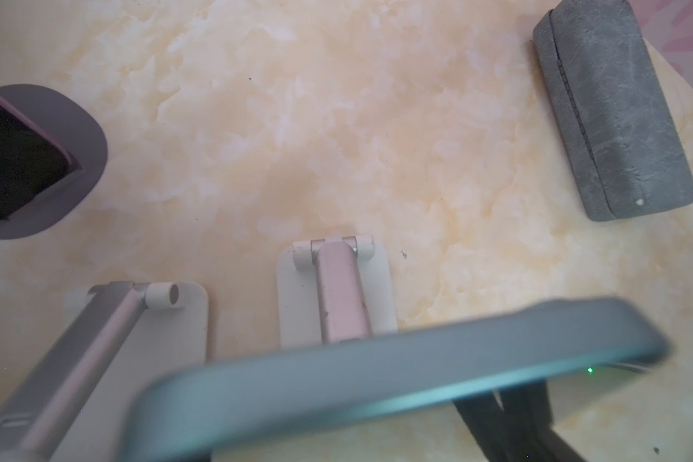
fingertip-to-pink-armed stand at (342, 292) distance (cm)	4.2
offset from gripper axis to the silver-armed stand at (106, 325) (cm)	10.4 to the left, 0.8 up
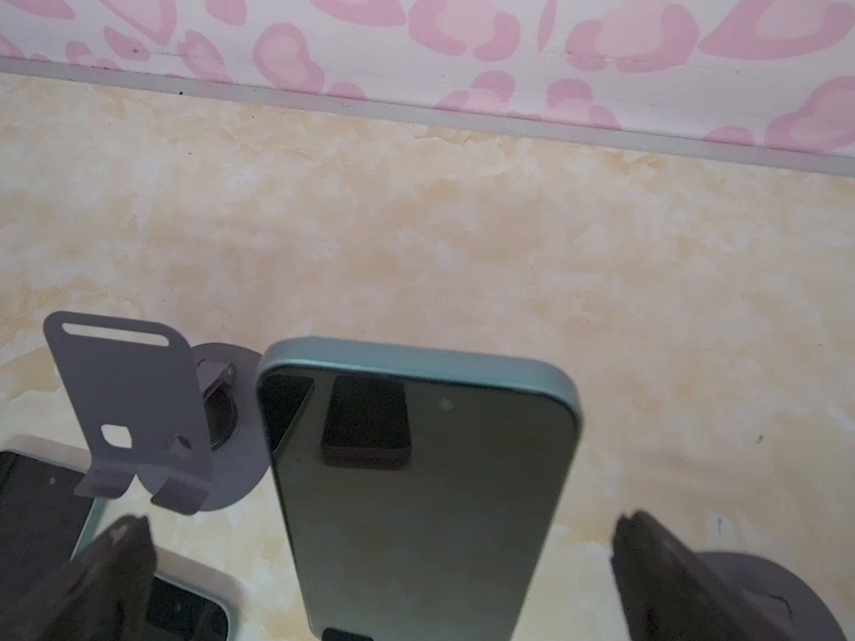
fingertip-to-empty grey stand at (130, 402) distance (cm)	14.1
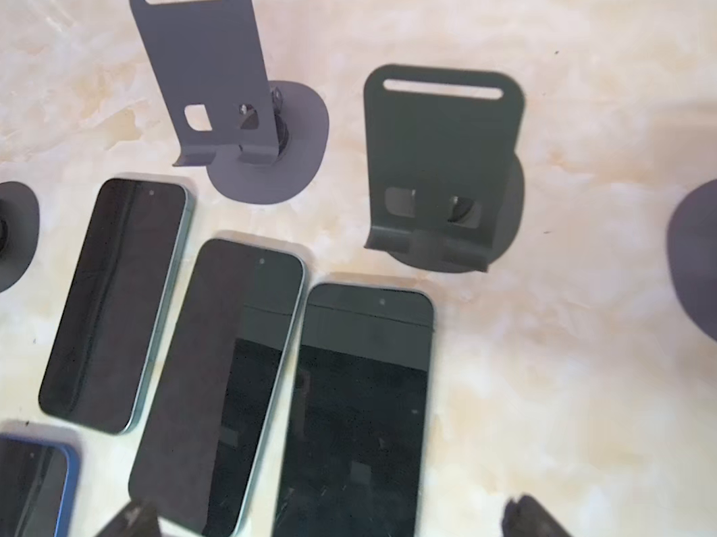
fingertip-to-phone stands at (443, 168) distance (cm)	13.1
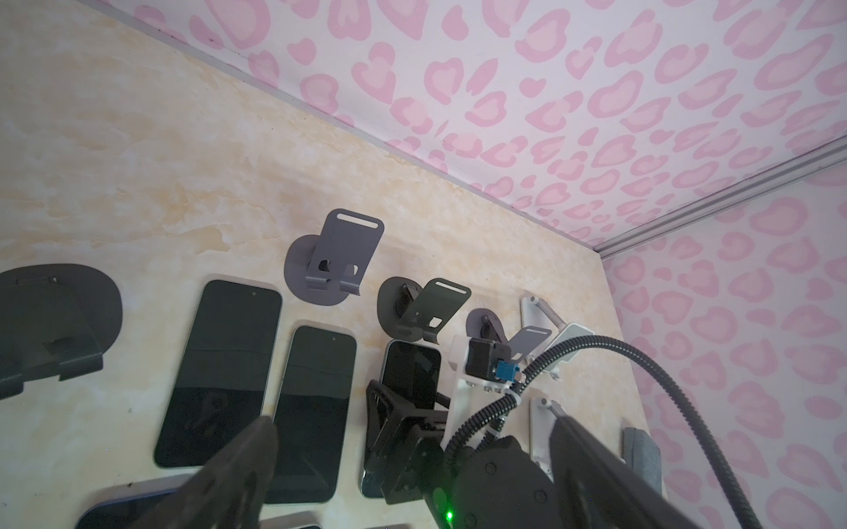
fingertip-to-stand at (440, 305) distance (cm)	24.5
